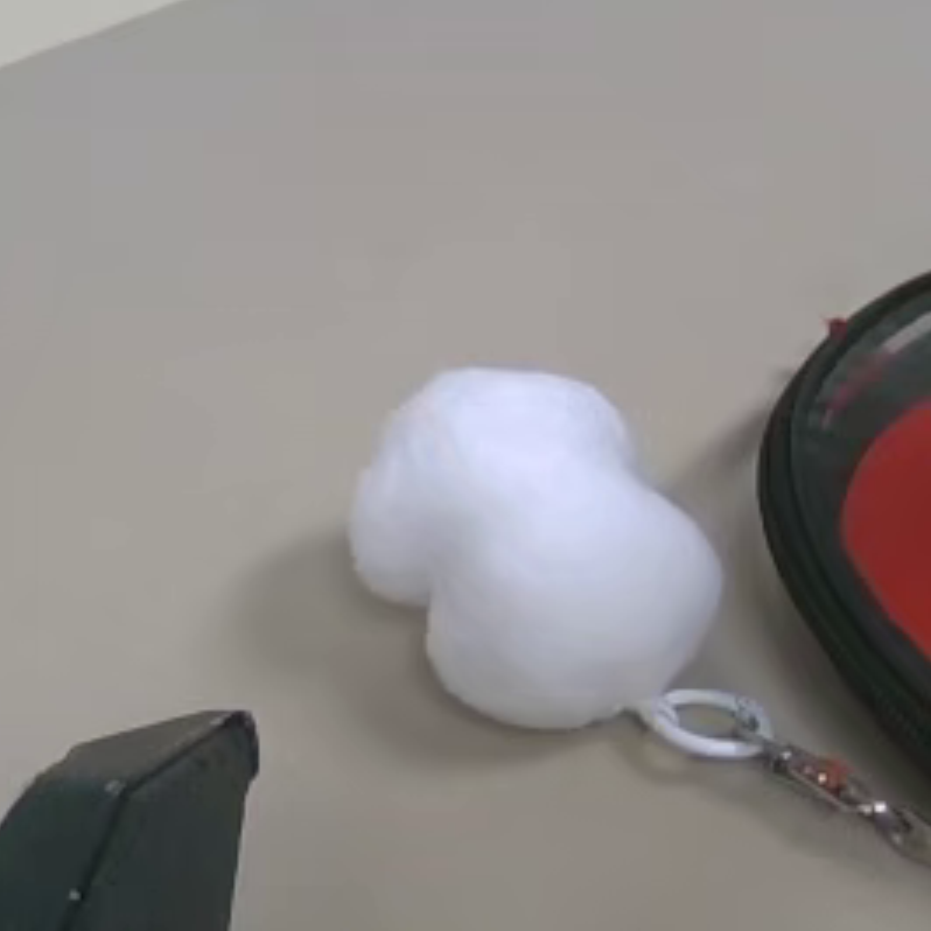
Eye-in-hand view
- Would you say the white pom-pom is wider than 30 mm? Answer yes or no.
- Yes.
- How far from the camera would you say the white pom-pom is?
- 212 mm.
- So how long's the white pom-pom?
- 62 mm.
